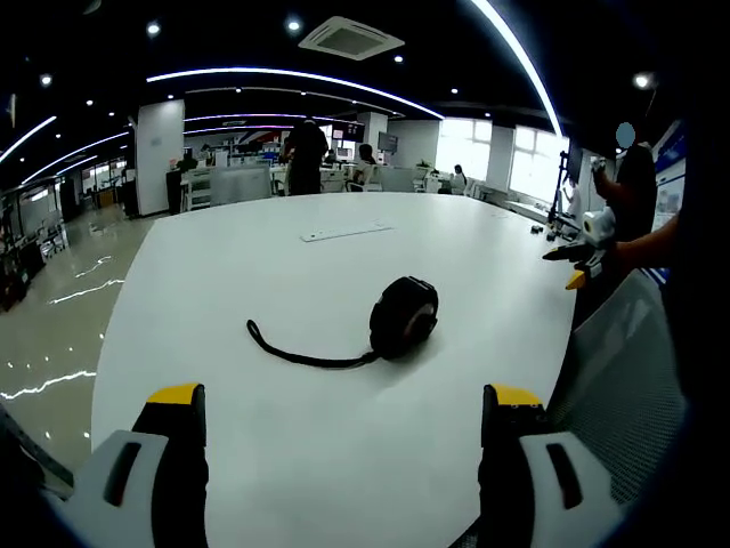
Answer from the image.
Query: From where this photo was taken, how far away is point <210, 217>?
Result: 749 mm.
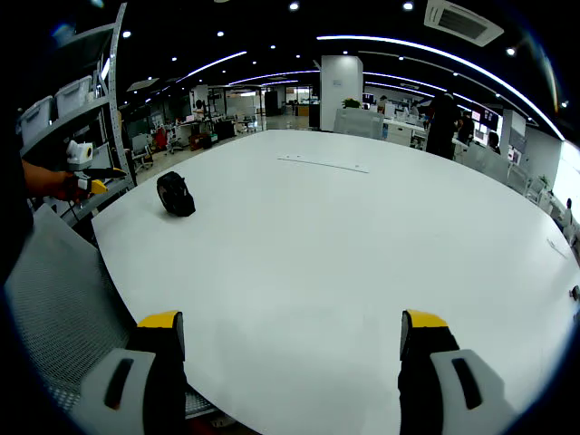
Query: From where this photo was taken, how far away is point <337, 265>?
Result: 241 mm.
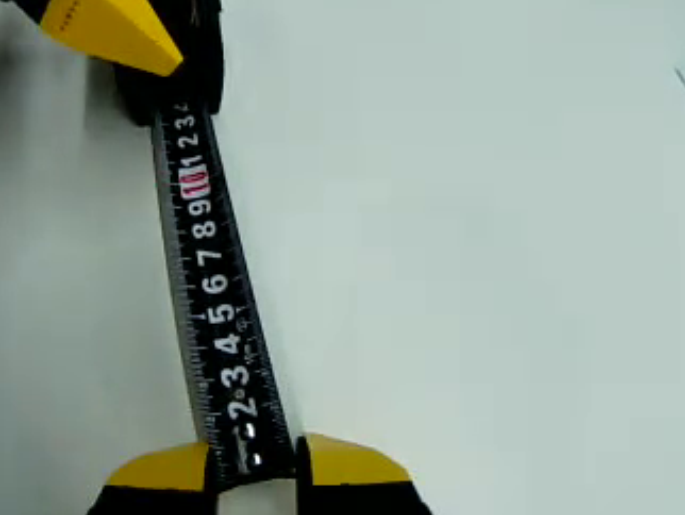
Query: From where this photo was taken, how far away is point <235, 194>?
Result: 162 mm.
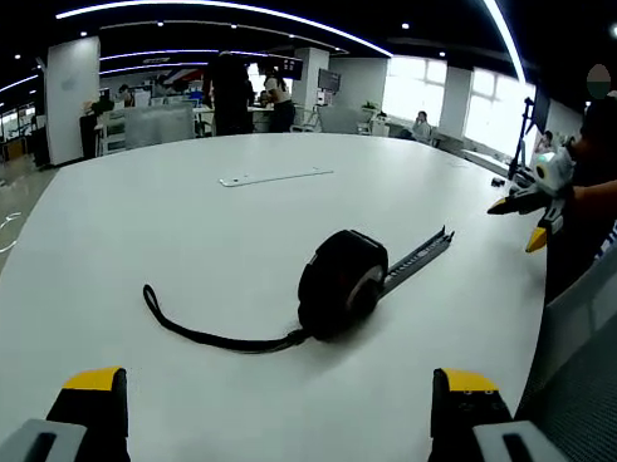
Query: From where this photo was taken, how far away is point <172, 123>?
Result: 1405 mm.
